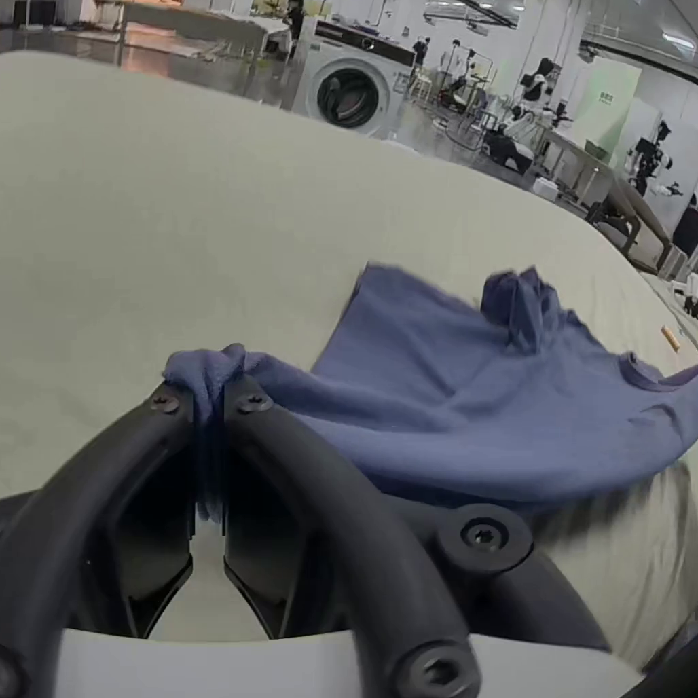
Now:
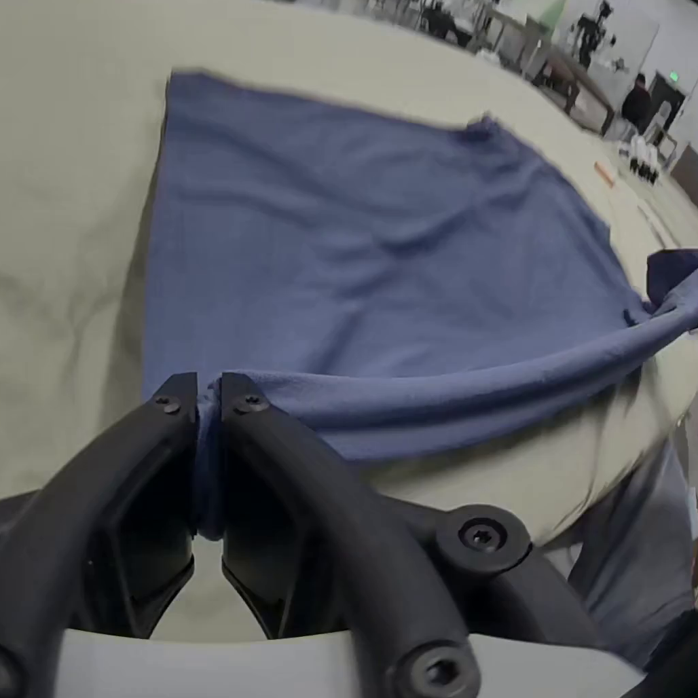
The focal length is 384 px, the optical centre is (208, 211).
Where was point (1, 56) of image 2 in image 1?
[55, 175]
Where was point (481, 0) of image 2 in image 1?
[541, 123]
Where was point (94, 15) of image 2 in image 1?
[165, 134]
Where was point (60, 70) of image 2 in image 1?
[119, 212]
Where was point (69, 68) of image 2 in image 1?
[130, 211]
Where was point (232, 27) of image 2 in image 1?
[312, 169]
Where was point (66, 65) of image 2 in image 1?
[128, 205]
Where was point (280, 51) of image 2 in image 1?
[363, 207]
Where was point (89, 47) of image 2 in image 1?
[157, 181]
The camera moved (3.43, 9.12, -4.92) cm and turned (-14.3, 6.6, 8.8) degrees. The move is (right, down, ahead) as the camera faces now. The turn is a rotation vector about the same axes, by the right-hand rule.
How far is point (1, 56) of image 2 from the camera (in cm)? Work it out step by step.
Match in image 1: (55, 175)
Lens distortion: too large to triangulate
Estimated depth ≈ 43.2 cm
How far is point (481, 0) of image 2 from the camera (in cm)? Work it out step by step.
Match in image 1: (541, 123)
Lens distortion: too large to triangulate
Estimated depth ≈ 369.9 cm
